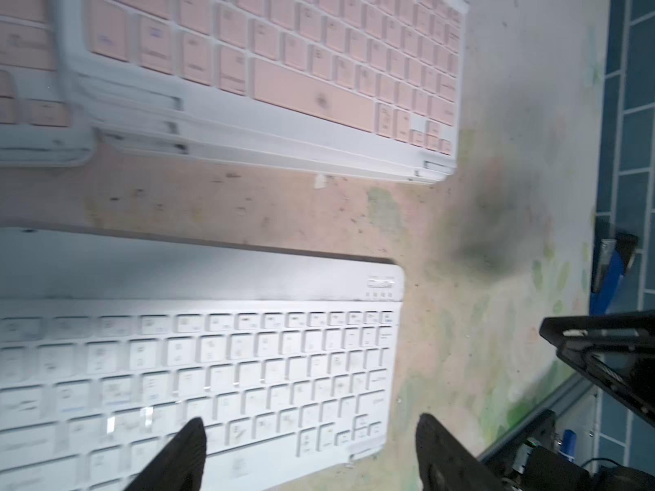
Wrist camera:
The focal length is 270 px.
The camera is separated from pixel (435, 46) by 21.6 centimeters.
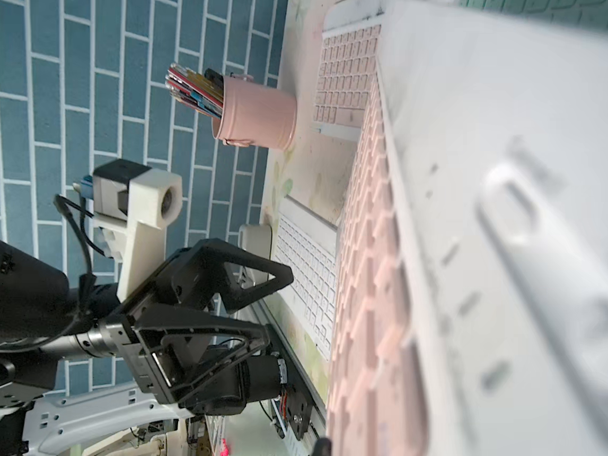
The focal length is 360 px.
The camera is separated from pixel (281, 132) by 57.9 centimeters.
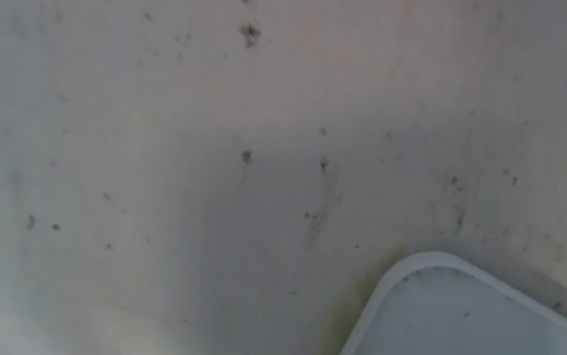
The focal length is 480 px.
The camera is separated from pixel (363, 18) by 8.3 centimeters.
